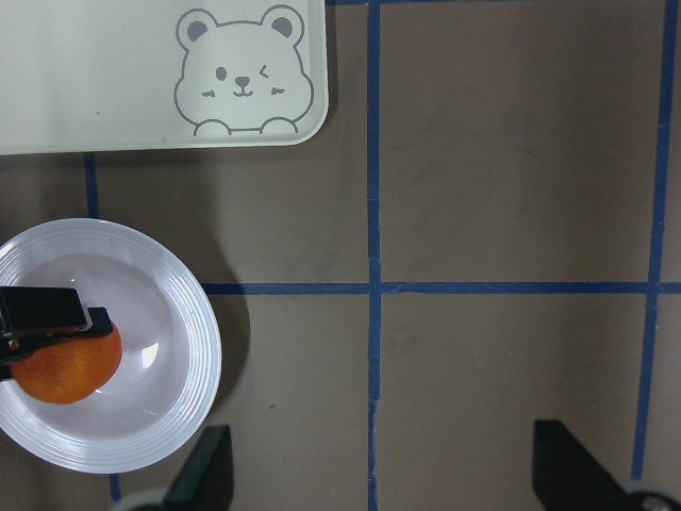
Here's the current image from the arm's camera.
How far are the gripper fingertips from the round plate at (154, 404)? No need to be exact.
The round plate is 341 millimetres away.

What's the depth to the orange? No need to be exact.
The depth is 348 millimetres.

You're trying to reach the orange. Move left or right?
Going by the photo, left.

